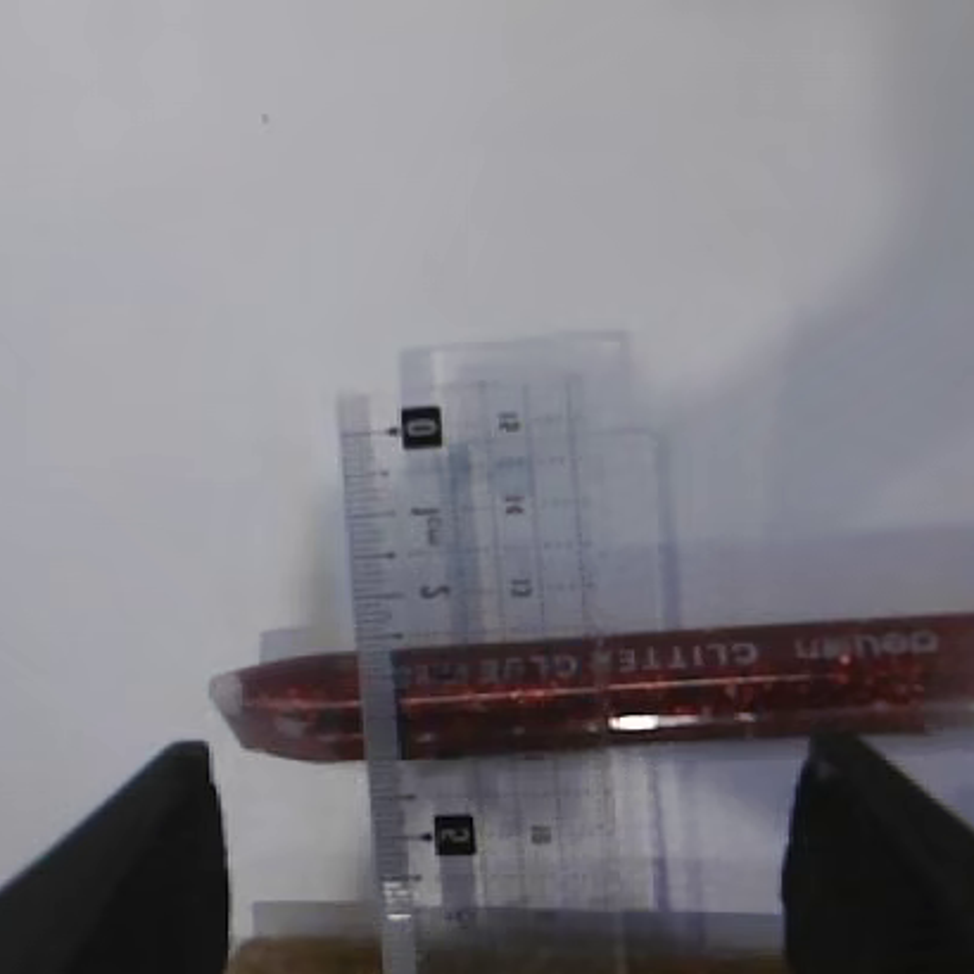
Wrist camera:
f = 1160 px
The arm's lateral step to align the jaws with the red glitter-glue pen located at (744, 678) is 3 centimeters right.
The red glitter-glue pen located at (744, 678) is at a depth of 14 centimeters.
